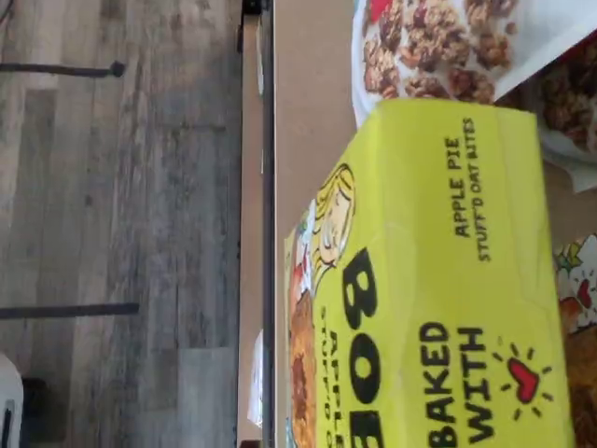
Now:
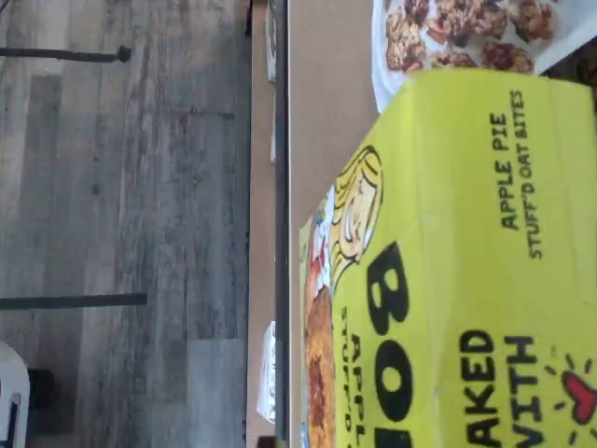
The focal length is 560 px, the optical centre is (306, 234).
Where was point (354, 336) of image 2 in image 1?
[332, 332]
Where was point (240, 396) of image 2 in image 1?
[230, 403]
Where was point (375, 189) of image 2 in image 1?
[349, 202]
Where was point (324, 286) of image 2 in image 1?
[306, 289]
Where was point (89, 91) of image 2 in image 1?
[82, 105]
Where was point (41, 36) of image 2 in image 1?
[35, 51]
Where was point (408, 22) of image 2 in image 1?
[383, 49]
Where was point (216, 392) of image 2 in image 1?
[207, 400]
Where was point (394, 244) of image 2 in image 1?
[364, 249]
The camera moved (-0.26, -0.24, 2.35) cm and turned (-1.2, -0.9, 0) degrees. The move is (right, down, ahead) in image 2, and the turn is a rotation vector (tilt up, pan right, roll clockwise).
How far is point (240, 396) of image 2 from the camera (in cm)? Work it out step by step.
Same point in image 1: (230, 403)
Lens distortion: small
Without the rotation = (230, 403) rotated by (1.2, 0.9, 0) degrees = (239, 390)
Disparity in y = 390 - 396 = -6 px, too small to triangulate
Depth by eye ~ 95.2 cm
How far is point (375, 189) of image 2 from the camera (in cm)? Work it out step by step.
Same point in image 1: (349, 202)
Lens distortion: small
Without the rotation = (349, 202) rotated by (1.2, 0.9, 0) degrees = (358, 190)
Disparity in x = 358 - 375 = -17 px
Pixels from centre = 358 - 306 = 52 px
Depth = (focal length * move right - pixels from centre * move ahead) / disparity = (560 * (-0.26) - 52 * 2.35) / (-17) = (-145.6 - 122.2) / (-17) = -267.8 / (-17) = 15.8 cm
